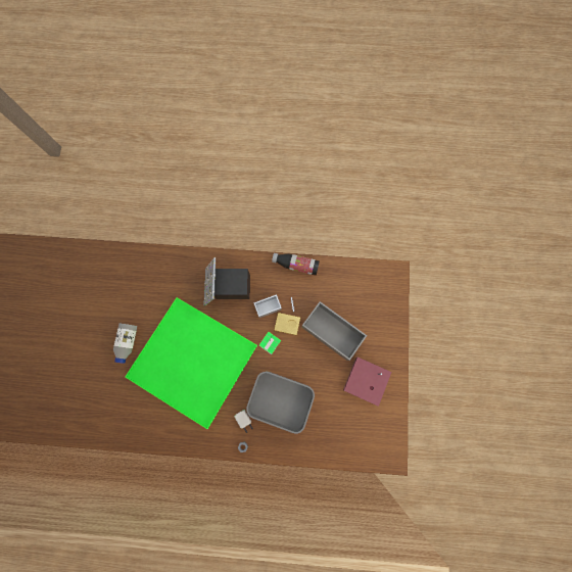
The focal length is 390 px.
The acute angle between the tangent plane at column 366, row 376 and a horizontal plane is 0°.
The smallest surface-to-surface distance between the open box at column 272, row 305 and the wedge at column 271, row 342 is 5 cm.
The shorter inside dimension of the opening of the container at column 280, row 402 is 13 cm.
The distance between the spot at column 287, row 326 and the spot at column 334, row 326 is 15 cm.
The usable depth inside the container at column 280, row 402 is 6 cm.
